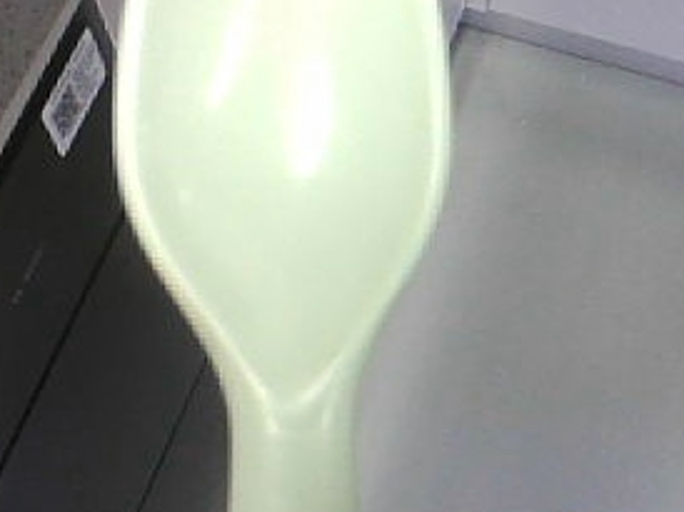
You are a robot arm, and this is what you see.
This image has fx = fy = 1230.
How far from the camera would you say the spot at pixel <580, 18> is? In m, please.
1.161
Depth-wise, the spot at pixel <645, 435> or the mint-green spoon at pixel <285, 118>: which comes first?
mint-green spoon at pixel <285, 118>
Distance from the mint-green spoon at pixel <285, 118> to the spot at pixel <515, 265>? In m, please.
1.085
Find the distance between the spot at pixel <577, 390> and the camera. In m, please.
1.136
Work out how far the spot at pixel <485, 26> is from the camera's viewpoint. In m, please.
1.270
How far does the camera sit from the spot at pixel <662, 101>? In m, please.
1.252
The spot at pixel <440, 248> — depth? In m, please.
1.220
